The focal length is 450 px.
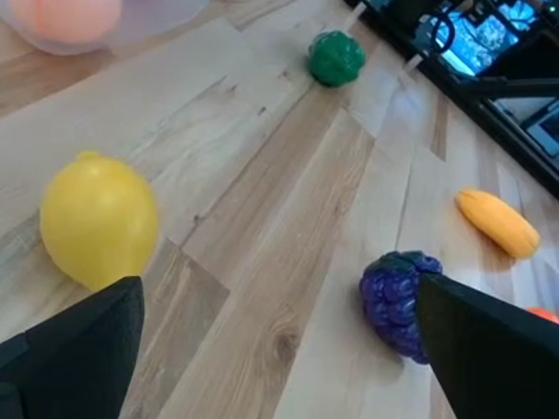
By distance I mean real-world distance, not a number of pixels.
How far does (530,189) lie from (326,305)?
1.735 ft

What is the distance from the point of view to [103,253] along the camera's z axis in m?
0.148

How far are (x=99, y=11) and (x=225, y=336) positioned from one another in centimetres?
16.4

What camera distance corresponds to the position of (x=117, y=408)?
8.8cm

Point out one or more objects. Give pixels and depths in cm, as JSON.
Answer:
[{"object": "yellow lemon", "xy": [99, 221], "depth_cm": 14.7}]

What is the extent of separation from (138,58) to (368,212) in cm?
19.4

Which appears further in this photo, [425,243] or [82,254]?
[425,243]

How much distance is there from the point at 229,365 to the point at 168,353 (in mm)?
29

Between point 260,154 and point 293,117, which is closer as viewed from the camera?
point 260,154

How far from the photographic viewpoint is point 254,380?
7.68 inches

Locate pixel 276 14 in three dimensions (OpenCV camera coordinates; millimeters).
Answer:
(-4, -200, 466)

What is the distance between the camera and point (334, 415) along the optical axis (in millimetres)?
212

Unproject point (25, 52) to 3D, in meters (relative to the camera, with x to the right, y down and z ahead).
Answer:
(-0.132, -0.082, 0.221)

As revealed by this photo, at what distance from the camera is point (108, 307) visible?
0.084m

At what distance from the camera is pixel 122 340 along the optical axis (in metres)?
0.089

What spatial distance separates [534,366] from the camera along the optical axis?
7.1 centimetres

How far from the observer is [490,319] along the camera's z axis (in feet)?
0.268

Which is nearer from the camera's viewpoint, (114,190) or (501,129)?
(114,190)
